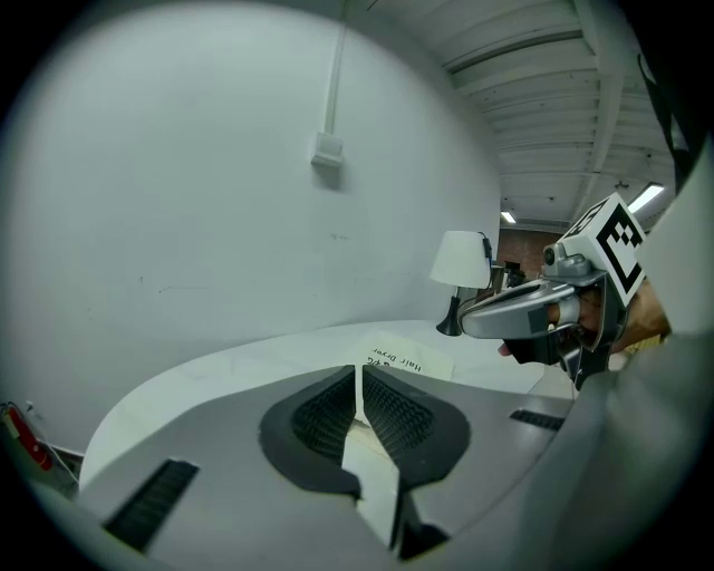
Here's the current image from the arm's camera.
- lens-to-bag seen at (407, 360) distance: 0.322 metres
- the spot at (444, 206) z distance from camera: 0.806 metres
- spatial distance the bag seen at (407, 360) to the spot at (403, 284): 0.461 metres
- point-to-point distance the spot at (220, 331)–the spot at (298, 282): 0.266 metres
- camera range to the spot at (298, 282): 0.486 metres
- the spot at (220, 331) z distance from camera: 0.383 metres
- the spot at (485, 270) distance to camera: 0.428 metres
